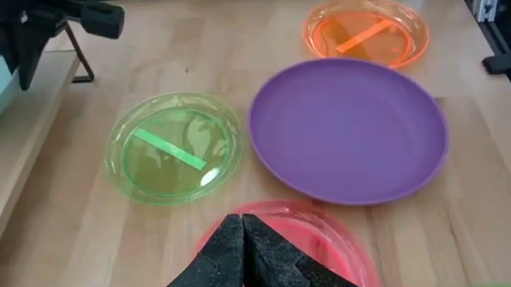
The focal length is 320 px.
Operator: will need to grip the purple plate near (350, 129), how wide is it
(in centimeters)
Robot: about 18.9 cm
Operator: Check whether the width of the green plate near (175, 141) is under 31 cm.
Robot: yep
